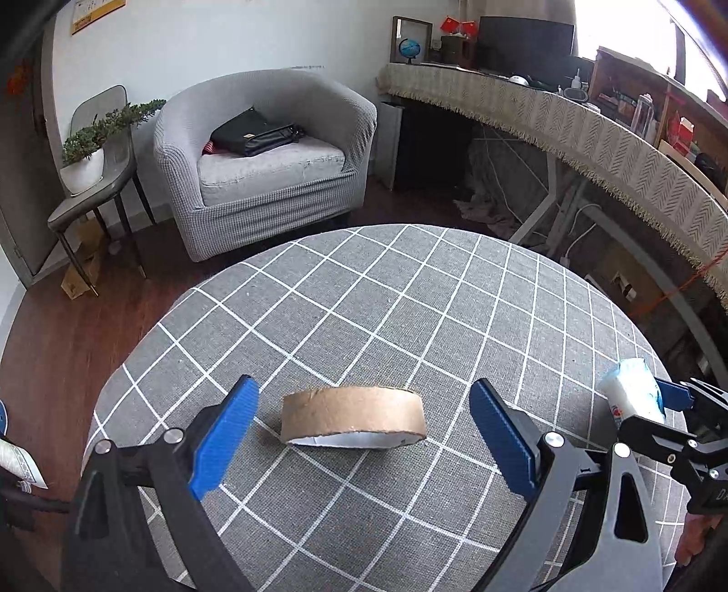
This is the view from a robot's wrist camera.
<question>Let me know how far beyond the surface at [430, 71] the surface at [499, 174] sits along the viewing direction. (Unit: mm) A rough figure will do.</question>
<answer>Roughly 370 millimeters.</answer>
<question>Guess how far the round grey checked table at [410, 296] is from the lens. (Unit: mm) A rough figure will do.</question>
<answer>Roughly 192 millimeters.</answer>
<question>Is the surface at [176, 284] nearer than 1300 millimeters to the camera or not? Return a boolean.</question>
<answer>True</answer>
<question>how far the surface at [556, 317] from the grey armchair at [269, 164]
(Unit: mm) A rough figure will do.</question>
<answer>Roughly 834 millimeters.</answer>
